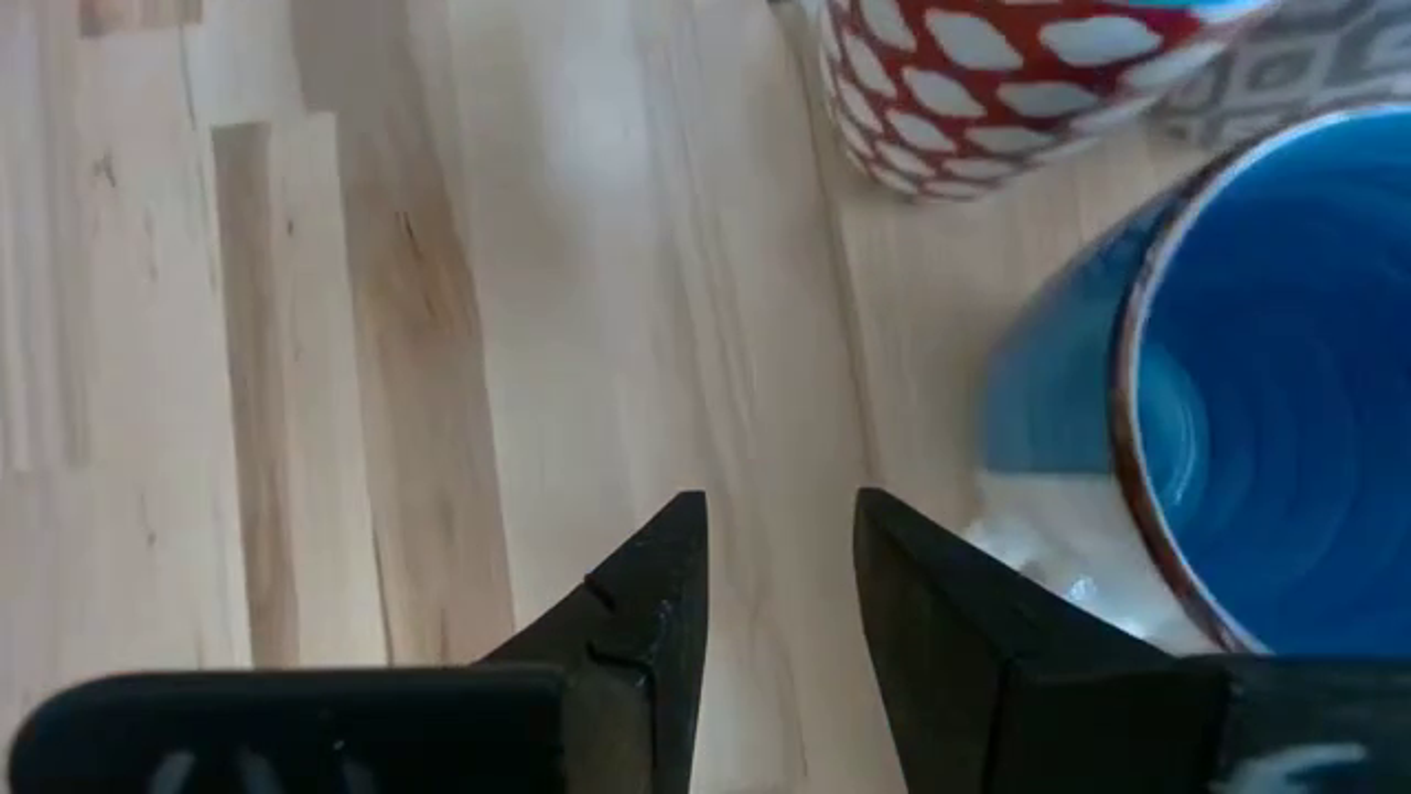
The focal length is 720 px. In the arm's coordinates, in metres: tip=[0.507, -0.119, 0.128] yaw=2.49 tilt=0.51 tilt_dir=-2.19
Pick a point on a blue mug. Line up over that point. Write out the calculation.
Blue mug: at (1198, 433)
Going straight down, the gripper lands at: (757, 512)
Offset right in the picture ≈ 0.114 m
Offset up in the picture ≈ 0.022 m
Picture right, in the arm's axes = (cos(yaw), sin(yaw)) = (cos(2.49), sin(2.49)) = (-0.795, 0.606)
Picture up, in the arm's axes = (-sin(yaw), cos(yaw)) = (-0.606, -0.795)
Move = offset right * picture right + offset up * picture up = 0.114 * (-0.795, 0.606) + 0.022 * (-0.606, -0.795) = (-0.104, 0.052) m
New position = tip + move = (0.507, -0.119) + (-0.104, 0.052) = (0.403, -0.067) m
Distance to move = sqrt((-0.104)^2 + 0.052^2) = 0.116 m
Lined up already (within 0.02 m)? 0.116 >= 0.02, so no
